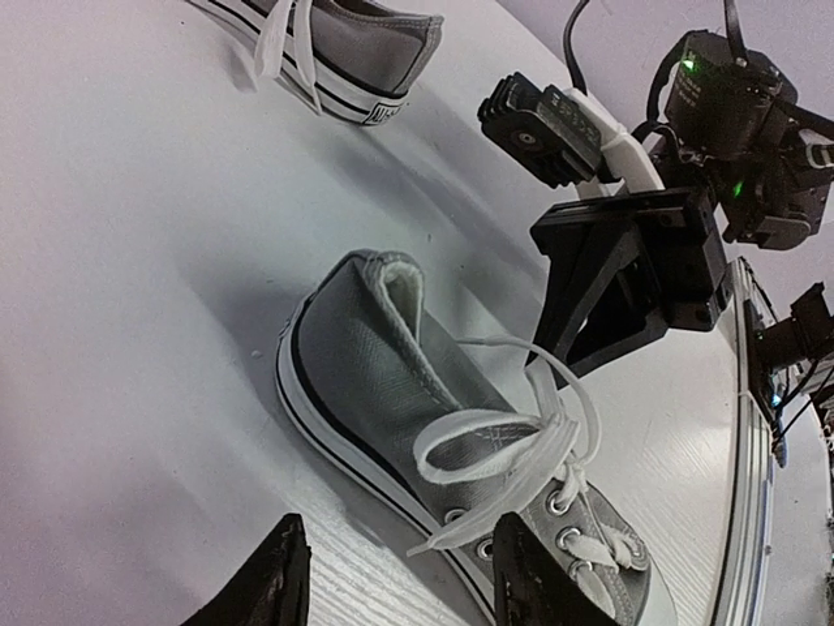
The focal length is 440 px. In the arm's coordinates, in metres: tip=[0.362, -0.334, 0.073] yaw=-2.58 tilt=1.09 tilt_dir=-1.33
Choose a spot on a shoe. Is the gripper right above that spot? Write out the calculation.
Shoe: at (381, 390)
Going straight down, the gripper lands at: (312, 533)
Gap right in the image ≈ 0.000 m
Gap up in the image ≈ 0.040 m
Image right, in the arm's axes = (cos(yaw), sin(yaw)) = (cos(-2.58), sin(-2.58)) = (-0.846, -0.533)
Image up, in the arm's axes = (-sin(yaw), cos(yaw)) = (0.533, -0.846)
Move = gap right × image right + gap up × image up = 0.000 × (-0.846, -0.533) + 0.040 × (0.533, -0.846) = (0.021, -0.034) m
Goal = tip + move = (0.362, -0.334) + (0.021, -0.034) = (0.383, -0.368) m
Length of the move = √(0.021² + (-0.034)²) = 0.040 m
Lined up (within 0.02 m)? 0.040 ≥ 0.02, so no
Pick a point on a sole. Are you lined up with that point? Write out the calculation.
Sole: at (348, 101)
Going straight down, the gripper lands at: (312, 533)
Gap right in the image ≈ -0.012 m (measured in the arm's xy plane; from this camera angle, the point appears right of the landing spot)
Gap up in the image ≈ 0.216 m
Image right, in the arm's axes = (cos(yaw), sin(yaw)) = (cos(-2.58), sin(-2.58)) = (-0.846, -0.533)
Image up, in the arm's axes = (-sin(yaw), cos(yaw)) = (0.533, -0.846)
Move = gap right × image right + gap up × image up = -0.012 × (-0.846, -0.533) + 0.216 × (0.533, -0.846) = (0.125, -0.176) m
Goal = tip + move = (0.362, -0.334) + (0.125, -0.176) = (0.487, -0.510) m
Length of the move = √(0.125² + (-0.176)²) = 0.216 m
Lined up (within 0.02 m)? 0.216 ≥ 0.02, so no
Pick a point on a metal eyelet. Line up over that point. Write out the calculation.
Metal eyelet: at (568, 531)
Going straight down, the gripper lands at: (312, 533)
Gap right in the image ≈ 0.079 m
Gap up in the image ≈ -0.002 m
Image right, in the arm's axes = (cos(yaw), sin(yaw)) = (cos(-2.58), sin(-2.58)) = (-0.846, -0.533)
Image up, in the arm's axes = (-sin(yaw), cos(yaw)) = (0.533, -0.846)
Move = gap right × image right + gap up × image up = 0.079 × (-0.846, -0.533) + (-0.002) × (0.533, -0.846) = (-0.068, -0.040) m
Goal = tip + move = (0.362, -0.334) + (-0.068, -0.040) = (0.294, -0.374) m
Length of the move = √((-0.068)² + (-0.040)²) = 0.079 m
Lined up before the move (within 0.02 m)? 0.079 ≥ 0.02, so no
